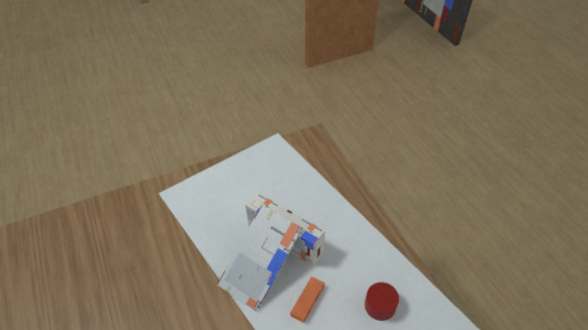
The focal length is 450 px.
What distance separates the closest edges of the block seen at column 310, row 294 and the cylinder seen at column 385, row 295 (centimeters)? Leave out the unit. 6.7
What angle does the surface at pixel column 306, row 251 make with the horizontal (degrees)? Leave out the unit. 90
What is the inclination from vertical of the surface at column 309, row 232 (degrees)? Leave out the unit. 90
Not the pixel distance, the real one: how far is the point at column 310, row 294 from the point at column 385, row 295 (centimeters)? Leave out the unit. 11.4
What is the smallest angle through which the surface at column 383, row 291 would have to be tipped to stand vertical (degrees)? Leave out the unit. 90
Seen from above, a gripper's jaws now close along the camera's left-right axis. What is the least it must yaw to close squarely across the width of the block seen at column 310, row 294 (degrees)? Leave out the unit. 31
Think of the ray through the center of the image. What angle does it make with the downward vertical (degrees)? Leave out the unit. 42
